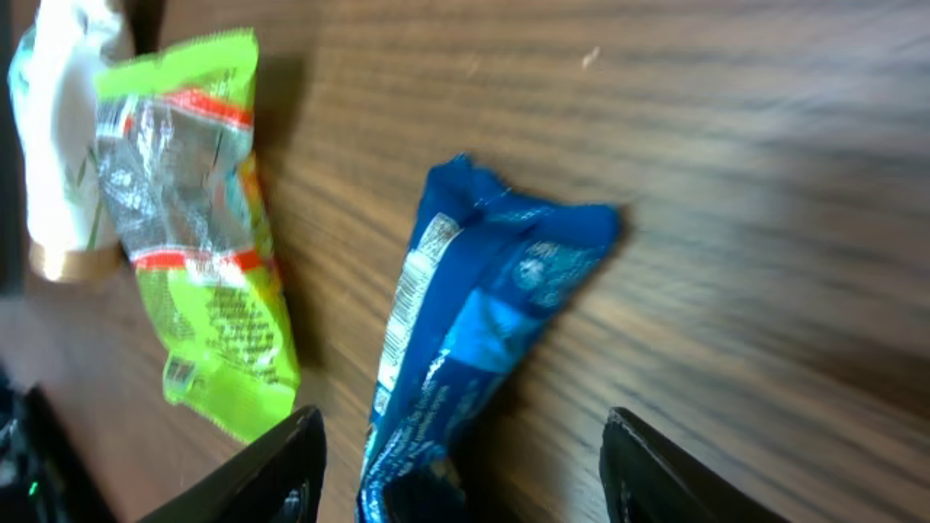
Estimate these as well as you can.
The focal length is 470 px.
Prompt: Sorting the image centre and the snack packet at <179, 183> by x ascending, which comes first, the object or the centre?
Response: The object.

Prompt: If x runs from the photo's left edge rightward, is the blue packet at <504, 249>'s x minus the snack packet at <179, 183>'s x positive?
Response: Yes.

